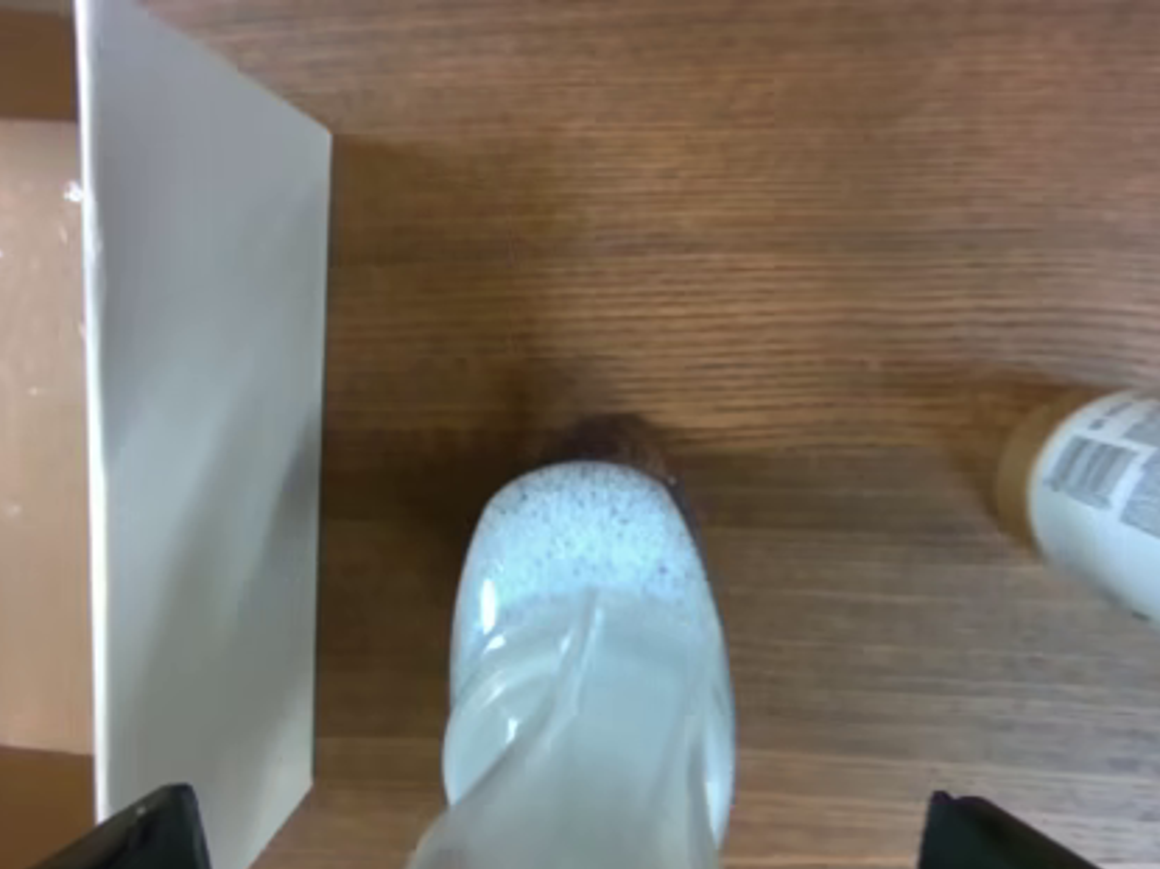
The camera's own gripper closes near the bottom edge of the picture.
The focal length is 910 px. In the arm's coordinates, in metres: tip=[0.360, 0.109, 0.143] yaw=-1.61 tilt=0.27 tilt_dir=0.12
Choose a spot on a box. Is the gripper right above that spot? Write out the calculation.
Box: pixel (15, 194)
Where the gripper would land: (585, 832)
Gap right in the image ≈ -0.163 m
Gap up in the image ≈ 0.092 m
Image right, in the arm's axes = (cos(yaw), sin(yaw)) = (cos(-1.61), sin(-1.61)) = (-0.039, -0.999)
Image up, in the arm's axes = (-sin(yaw), cos(yaw)) = (0.999, -0.039)
Move = gap right × image right + gap up × image up = -0.163 × (-0.039, -0.999) + 0.092 × (0.999, -0.039) = (0.098, 0.159) m
New position = tip + move = (0.360, 0.109) + (0.098, 0.159) = (0.458, 0.268) m
Length of the move = √(0.098² + 0.159²) = 0.187 m
Lined up (within 0.02 m)? 0.187 ≥ 0.02, so no
